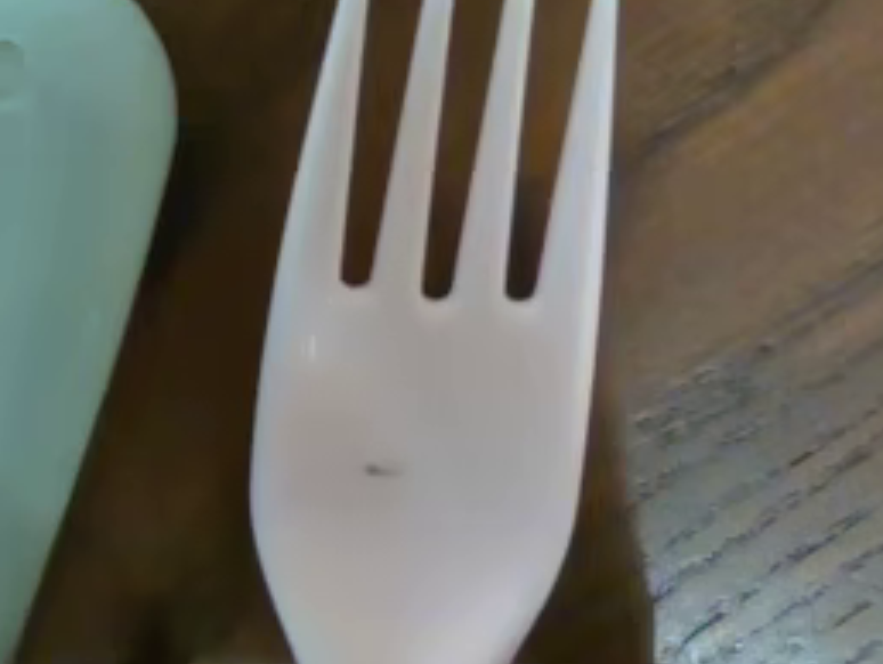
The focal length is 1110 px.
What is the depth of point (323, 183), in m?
0.083
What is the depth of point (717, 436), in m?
0.091
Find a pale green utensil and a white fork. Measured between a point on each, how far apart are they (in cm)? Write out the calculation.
Pale green utensil: pixel (8, 104), depth ~ 7.7 cm
White fork: pixel (426, 388), depth ~ 8.5 cm
Offset across the image ~ 3.6 cm
Depth offset = 8.5 - 7.7 = 0.8 cm
Straight-line distance = sqrt(offset across the image**2 + depth offset**2) = sqrt(3.6**2 + 0.8**2) = 3.7 cm
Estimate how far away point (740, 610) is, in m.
0.096
